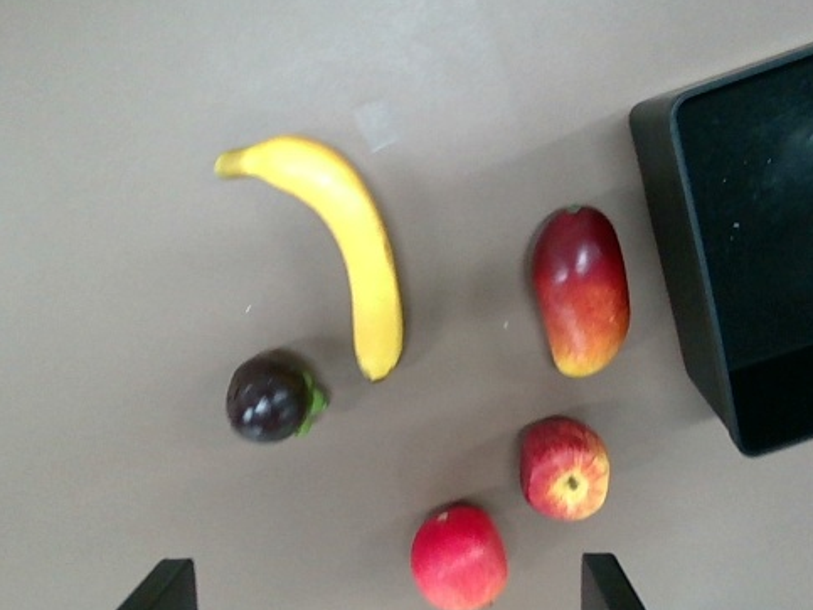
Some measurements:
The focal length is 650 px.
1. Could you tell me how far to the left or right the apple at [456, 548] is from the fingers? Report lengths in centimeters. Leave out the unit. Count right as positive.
2.7
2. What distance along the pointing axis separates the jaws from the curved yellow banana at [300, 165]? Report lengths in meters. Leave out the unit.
0.271
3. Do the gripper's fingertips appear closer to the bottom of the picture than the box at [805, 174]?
yes
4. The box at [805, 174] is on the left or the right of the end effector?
right
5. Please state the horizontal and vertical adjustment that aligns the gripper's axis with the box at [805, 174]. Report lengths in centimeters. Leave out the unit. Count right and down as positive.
(27.7, -14.3)
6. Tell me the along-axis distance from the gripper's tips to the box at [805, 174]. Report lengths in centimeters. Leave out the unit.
31.7
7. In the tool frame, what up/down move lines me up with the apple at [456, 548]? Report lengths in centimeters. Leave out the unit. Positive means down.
13.5
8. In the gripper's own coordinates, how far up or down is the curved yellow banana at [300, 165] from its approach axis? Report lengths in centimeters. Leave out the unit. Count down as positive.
-14.1
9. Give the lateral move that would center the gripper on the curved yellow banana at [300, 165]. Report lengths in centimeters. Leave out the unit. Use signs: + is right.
-7.7
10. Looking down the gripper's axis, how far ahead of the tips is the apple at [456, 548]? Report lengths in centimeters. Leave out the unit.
31.6
